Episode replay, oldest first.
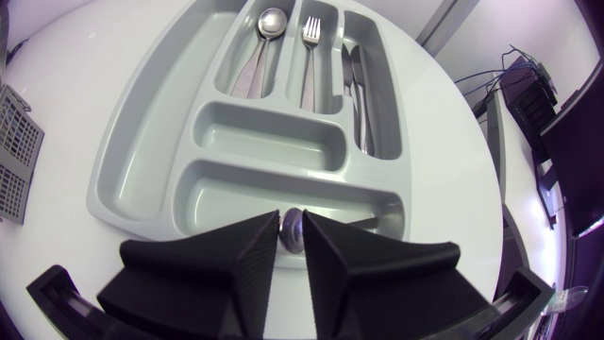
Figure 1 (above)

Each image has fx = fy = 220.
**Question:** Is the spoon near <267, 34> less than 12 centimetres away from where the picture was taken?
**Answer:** no

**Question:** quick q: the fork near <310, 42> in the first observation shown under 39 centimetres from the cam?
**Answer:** yes

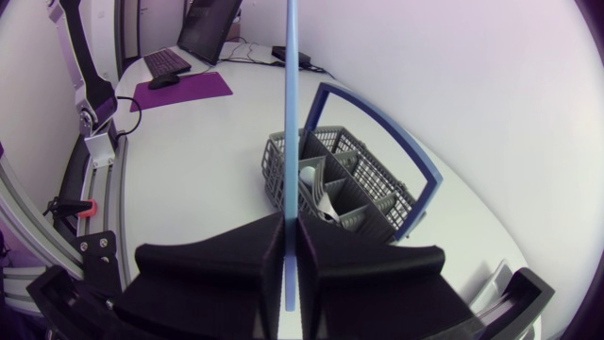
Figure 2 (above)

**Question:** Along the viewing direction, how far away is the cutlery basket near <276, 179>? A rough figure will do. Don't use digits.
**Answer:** thirty-three centimetres

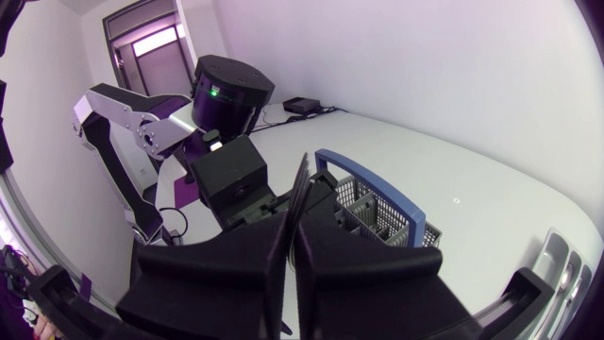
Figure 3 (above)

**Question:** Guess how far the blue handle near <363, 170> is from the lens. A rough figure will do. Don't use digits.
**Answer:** twenty-six centimetres

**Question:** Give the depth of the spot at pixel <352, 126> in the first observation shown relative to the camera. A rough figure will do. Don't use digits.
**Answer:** eighteen centimetres

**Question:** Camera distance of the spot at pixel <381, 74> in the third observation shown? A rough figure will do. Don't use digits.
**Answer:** seventy-seven centimetres

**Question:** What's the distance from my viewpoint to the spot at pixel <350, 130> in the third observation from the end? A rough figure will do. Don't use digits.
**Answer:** eighteen centimetres

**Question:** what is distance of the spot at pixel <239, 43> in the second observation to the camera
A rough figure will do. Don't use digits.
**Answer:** one hundred thirty-two centimetres

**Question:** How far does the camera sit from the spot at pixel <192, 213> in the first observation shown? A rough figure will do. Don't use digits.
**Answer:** sixteen centimetres

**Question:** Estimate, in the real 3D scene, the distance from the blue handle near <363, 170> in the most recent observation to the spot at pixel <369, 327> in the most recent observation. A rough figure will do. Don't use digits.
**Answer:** twenty-four centimetres

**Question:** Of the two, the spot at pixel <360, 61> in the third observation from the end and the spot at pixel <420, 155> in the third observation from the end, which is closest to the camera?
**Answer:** the spot at pixel <420, 155> in the third observation from the end

